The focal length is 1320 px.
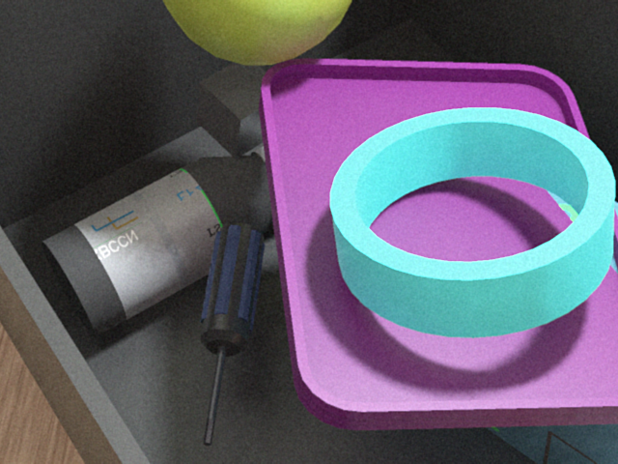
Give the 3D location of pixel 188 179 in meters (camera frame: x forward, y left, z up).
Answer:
(0.564, 0.051, 0.023)

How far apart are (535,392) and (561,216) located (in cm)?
8.2

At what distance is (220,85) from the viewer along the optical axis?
56.5 cm

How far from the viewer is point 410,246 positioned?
45.8cm

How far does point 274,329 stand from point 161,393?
56 mm

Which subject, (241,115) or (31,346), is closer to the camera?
(31,346)

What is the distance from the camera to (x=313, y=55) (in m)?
0.65

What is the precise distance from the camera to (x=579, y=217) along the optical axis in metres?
0.41

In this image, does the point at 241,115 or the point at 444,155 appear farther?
the point at 241,115

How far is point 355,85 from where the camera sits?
0.51m

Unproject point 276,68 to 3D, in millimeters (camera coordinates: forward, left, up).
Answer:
(501, 12, 62)

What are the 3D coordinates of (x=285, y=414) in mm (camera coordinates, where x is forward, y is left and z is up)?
(547, 10, -76)

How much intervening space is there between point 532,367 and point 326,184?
0.330 ft

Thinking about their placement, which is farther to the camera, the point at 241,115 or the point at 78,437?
the point at 241,115

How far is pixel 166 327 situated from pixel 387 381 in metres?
0.18

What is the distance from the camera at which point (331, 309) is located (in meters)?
0.43

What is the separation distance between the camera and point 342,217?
42.5cm

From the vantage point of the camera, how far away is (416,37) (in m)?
0.67

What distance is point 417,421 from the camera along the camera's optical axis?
0.41 metres

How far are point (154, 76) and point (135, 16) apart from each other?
0.129 ft

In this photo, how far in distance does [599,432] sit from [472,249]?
3.20 inches
